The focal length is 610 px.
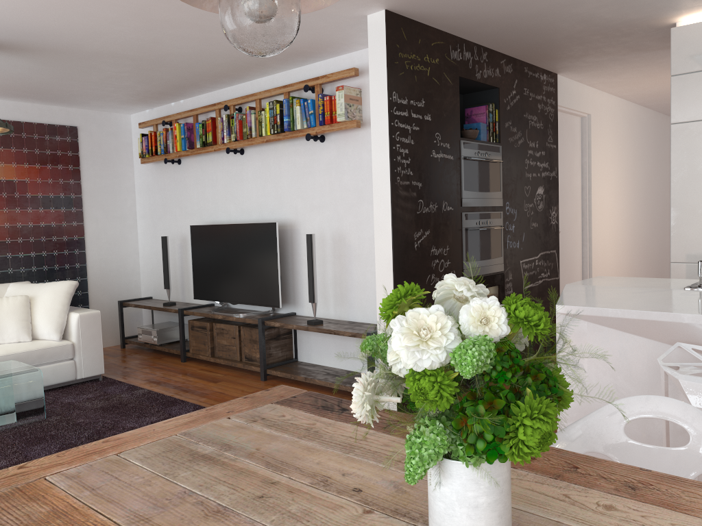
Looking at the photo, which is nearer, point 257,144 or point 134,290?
point 257,144

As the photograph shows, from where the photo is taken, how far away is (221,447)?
146 cm

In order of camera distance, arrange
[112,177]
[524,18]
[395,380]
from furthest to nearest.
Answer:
[112,177], [524,18], [395,380]

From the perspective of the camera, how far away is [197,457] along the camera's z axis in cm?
140

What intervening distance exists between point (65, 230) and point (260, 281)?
242 centimetres

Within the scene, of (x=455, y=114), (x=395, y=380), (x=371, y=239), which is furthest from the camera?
(x=371, y=239)

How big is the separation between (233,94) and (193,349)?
7.69ft

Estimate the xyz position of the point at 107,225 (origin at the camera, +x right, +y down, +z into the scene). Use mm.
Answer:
(-2602, -399, 6491)

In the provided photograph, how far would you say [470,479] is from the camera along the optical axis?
0.90m

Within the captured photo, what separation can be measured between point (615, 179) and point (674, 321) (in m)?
4.77

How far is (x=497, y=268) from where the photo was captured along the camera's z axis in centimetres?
466

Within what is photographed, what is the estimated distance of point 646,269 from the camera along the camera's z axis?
7.51 metres

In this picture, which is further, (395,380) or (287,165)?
(287,165)

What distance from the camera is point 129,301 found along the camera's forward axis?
6454mm

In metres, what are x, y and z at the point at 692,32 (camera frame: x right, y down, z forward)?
(2.18, -1.47, 3.87)

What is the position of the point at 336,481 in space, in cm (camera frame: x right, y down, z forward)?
(-3, 45, 124)

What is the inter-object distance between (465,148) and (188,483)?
347 cm

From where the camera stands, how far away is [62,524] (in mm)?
1100

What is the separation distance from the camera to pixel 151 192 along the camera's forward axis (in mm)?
6498

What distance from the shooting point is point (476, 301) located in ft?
2.90

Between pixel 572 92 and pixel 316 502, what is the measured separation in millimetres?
5441

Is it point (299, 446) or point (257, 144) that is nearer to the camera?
point (299, 446)

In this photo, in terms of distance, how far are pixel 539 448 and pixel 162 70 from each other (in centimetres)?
469
